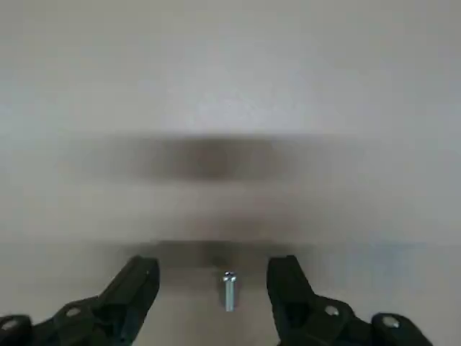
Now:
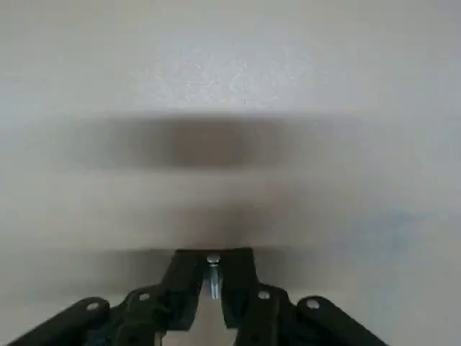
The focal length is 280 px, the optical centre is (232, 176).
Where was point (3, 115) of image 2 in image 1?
[62, 148]
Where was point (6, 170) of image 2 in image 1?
[60, 192]
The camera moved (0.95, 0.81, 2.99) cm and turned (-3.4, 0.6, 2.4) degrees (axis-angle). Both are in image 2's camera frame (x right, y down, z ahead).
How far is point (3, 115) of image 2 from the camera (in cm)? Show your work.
Match in image 1: (62, 148)
Lens distortion: small
With the camera's turn undone = (62, 148) rotated by (3.4, -0.6, -2.4) degrees = (55, 138)
Parallax in x = 55 - 3 = 52 px
Pixels from centre = 55 - 232 = -177 px
Depth = (focal length · move right - pixels from centre · move ahead) / parallax = (280 · 0.95 - (-177) · 2.99) / 52 = (266 - (-529.23)) / 52 = 795.23 / 52 = 15.3 cm
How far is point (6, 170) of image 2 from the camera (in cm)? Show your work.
Match in image 1: (60, 192)
Lens distortion: small
With the camera's turn undone = (60, 192) rotated by (3.4, -0.6, -2.4) degrees = (57, 183)
Parallax in x = 57 - 6 = 51 px
Pixels from centre = 57 - 232 = -175 px
Depth = (focal length · move right - pixels from centre · move ahead) / parallax = (280 · 0.95 - (-175) · 2.99) / 51 = (266 - (-523.25)) / 51 = 789.25 / 51 = 15.5 cm
